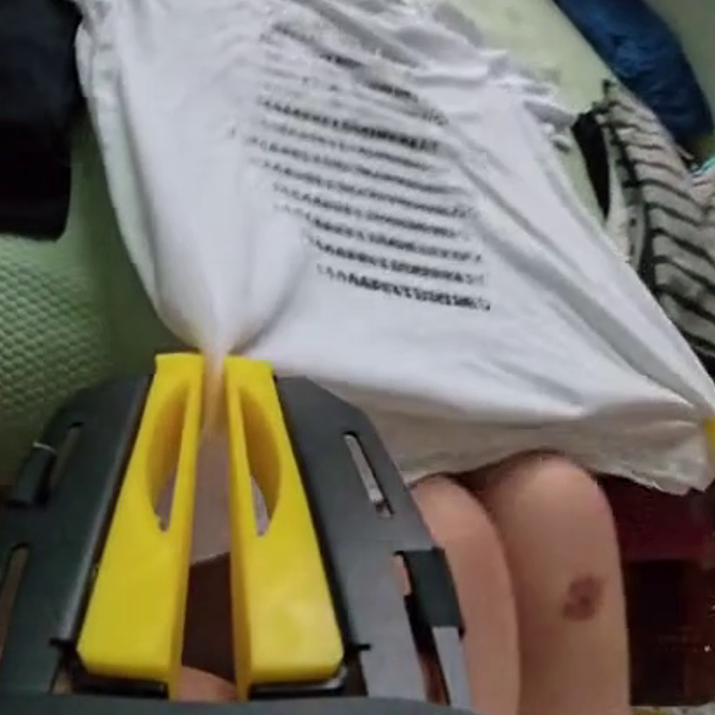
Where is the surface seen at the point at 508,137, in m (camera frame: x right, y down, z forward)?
(0.178, -0.240, 0.511)

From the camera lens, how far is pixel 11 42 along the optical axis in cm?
22.5

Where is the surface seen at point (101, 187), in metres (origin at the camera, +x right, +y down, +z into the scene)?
(-0.154, -0.111, 0.262)

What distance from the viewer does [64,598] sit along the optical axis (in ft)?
0.185

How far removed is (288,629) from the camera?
0.209 feet

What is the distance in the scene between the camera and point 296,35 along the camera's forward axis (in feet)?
1.366

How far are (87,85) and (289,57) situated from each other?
20.5 cm

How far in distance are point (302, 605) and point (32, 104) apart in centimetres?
31.8

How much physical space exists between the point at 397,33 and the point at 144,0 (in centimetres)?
31.2

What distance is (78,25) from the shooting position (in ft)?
0.881

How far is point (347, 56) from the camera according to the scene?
0.440m

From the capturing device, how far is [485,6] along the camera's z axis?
828 millimetres

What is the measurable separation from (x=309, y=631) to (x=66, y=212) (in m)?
0.284

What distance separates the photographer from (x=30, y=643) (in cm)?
4.9

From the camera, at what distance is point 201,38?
13.33 inches

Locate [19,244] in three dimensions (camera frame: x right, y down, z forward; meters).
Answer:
(-0.193, -0.071, 0.231)

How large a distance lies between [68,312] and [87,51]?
7.50 inches
